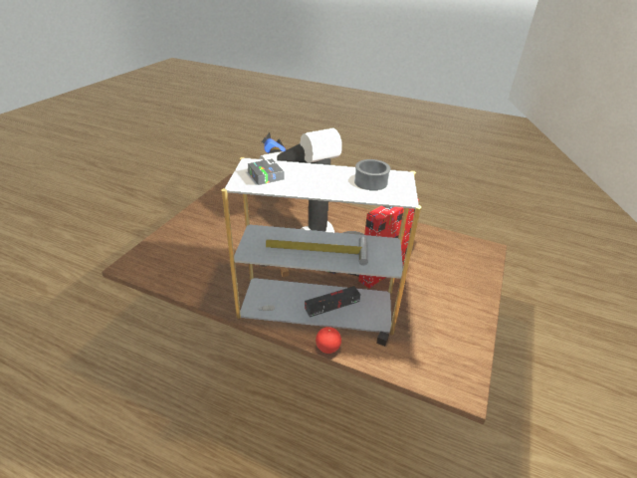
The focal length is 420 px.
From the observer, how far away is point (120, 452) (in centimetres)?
173.0

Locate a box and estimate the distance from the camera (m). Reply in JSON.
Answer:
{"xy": [331, 301], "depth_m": 1.411}

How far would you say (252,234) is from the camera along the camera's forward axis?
1.356m

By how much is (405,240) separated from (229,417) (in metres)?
1.117

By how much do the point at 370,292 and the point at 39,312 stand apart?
1929 mm

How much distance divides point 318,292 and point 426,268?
45.2 centimetres

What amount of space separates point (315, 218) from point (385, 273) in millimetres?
411

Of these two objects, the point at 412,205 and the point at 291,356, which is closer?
the point at 412,205

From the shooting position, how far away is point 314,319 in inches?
54.94

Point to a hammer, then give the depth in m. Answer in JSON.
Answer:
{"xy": [324, 248], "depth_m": 1.281}

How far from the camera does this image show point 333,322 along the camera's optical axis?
138.8cm

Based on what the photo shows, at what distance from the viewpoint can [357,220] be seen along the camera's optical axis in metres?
1.884

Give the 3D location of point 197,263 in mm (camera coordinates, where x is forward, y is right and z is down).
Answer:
(1610, -465, 94)

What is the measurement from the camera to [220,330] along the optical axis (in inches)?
89.20

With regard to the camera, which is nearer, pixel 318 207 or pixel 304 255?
pixel 304 255

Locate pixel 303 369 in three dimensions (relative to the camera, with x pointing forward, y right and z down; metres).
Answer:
(2.083, -0.077, 0.651)

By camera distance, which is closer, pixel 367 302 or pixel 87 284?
pixel 367 302

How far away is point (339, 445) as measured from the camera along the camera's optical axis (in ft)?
5.861

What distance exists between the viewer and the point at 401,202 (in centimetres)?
108.7
